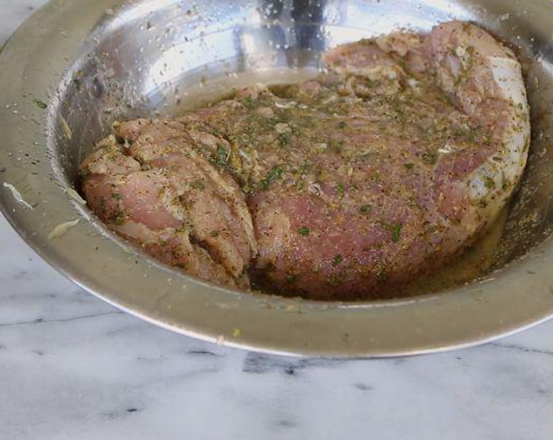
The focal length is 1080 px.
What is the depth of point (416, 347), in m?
0.416
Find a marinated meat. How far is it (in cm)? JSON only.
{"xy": [329, 167], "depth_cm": 51.4}
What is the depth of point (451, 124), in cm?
54.5
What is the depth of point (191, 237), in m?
0.484
